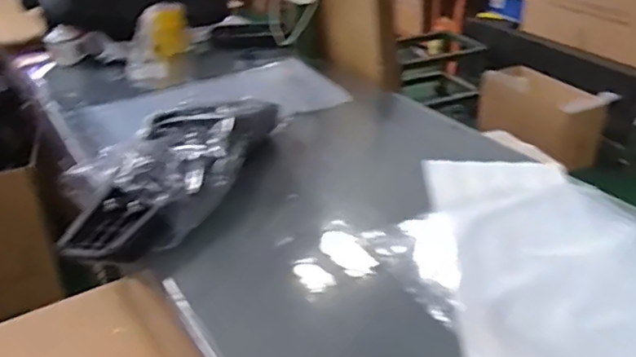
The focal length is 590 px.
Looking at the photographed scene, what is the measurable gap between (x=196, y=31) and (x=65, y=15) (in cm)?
38.1

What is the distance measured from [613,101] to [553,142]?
301 mm

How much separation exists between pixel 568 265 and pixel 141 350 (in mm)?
870

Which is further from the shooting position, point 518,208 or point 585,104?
point 585,104

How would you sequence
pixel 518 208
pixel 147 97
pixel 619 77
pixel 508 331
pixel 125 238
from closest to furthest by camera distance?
pixel 508 331 → pixel 125 238 → pixel 518 208 → pixel 147 97 → pixel 619 77

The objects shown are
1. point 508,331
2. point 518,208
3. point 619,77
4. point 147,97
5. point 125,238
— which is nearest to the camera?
point 508,331

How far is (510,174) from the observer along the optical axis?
113.2cm

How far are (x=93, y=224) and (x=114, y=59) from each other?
0.969m

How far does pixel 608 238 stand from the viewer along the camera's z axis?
0.949 metres

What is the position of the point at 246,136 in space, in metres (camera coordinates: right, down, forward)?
(-0.137, -0.081, 1.128)

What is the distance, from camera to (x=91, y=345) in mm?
1192

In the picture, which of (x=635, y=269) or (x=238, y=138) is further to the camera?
(x=238, y=138)

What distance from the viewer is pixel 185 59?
1710mm

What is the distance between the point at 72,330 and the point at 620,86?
2316mm

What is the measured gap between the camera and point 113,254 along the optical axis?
0.913 m

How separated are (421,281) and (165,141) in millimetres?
542

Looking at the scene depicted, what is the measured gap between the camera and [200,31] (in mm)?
1863

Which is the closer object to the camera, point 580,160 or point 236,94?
point 236,94

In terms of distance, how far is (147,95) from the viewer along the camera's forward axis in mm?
1569

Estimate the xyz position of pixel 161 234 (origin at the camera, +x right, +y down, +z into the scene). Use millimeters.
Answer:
(-256, 91, 959)

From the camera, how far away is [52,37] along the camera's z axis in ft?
5.700

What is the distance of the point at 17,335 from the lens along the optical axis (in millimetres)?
1174

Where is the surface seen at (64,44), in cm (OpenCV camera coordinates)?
(-77.2, -40.9, 178.7)
